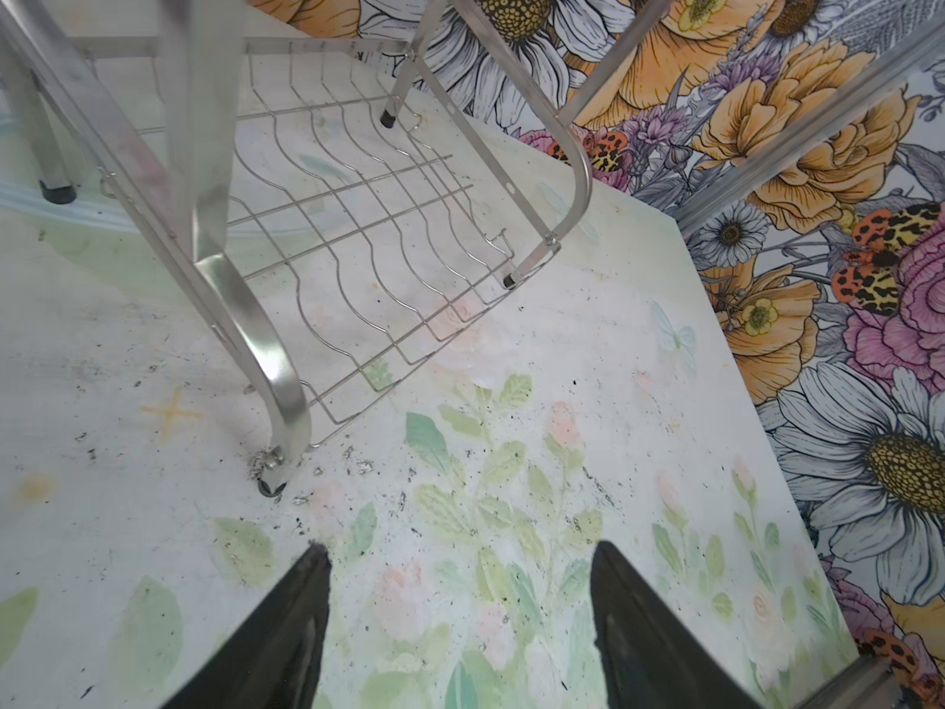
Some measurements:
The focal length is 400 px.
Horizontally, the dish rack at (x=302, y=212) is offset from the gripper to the left.
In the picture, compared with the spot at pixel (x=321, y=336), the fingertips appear lower.
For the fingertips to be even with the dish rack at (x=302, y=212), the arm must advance 29.5 cm.
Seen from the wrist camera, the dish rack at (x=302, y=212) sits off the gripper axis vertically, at 2.7 cm up.
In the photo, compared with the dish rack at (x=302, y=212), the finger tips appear lower.
